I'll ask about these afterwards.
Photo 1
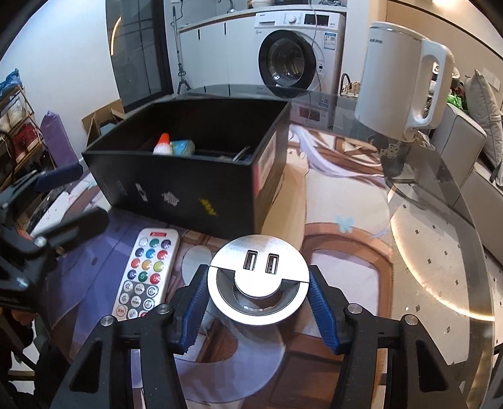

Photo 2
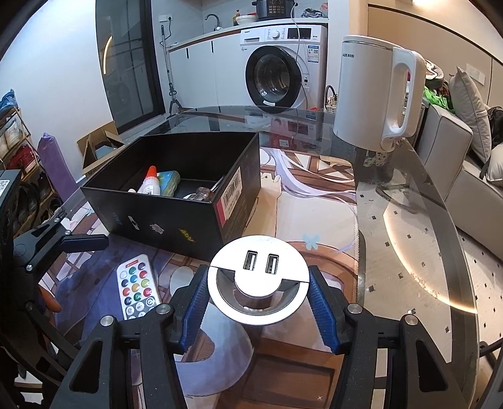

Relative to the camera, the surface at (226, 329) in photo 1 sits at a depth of 10.9 cm.
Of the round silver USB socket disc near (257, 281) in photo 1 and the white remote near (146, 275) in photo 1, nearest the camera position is the round silver USB socket disc.
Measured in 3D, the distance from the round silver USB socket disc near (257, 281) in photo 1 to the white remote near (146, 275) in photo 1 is 8.6 cm.
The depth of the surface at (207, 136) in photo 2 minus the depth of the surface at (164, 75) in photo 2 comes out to -160.0 cm.
